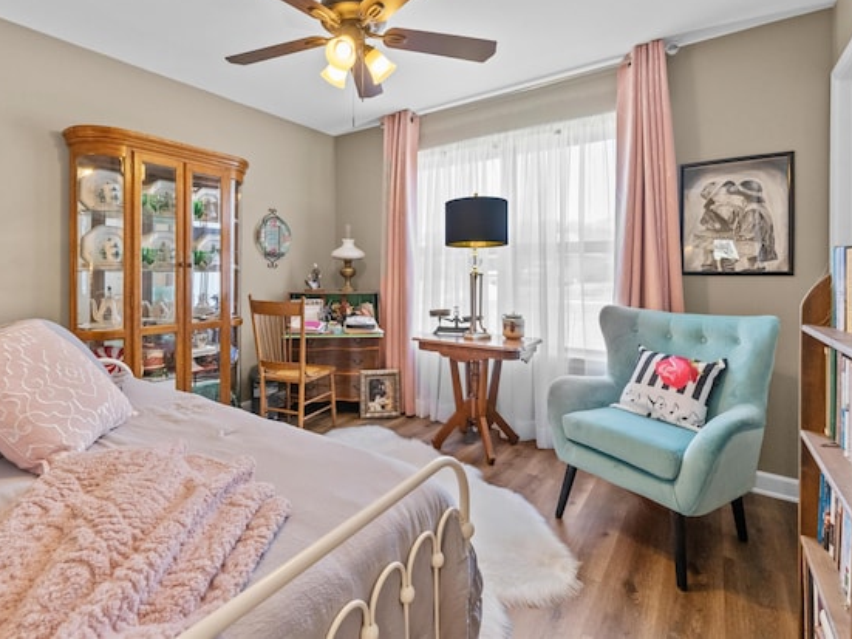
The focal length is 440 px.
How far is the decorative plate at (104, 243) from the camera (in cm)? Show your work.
Edges: (79, 247), (123, 247)
Physical span ≈ 25.7 cm
Span in pixels = 123 - 79 = 44 px
Depth = focal length * physical span / span in pixels = 440 * 25.7 / 44 = 257.0 cm
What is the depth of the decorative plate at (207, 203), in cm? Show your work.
Edges: (206, 187), (206, 220)
Physical span ≈ 22.0 cm
Span in pixels = 220 - 187 = 33 px
Depth = focal length * physical span / span in pixels = 440 * 22.0 / 33 = 293.3 cm
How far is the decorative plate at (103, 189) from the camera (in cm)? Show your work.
Edges: (77, 189), (123, 189)
Physical span ≈ 26.2 cm
Span in pixels = 123 - 77 = 46 px
Depth = focal length * physical span / span in pixels = 440 * 26.2 / 46 = 250.6 cm
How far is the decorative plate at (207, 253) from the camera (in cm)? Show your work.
Edges: (207, 234), (207, 269)
Physical span ≈ 23.3 cm
Span in pixels = 269 - 234 = 35 px
Depth = focal length * physical span / span in pixels = 440 * 23.3 / 35 = 292.9 cm
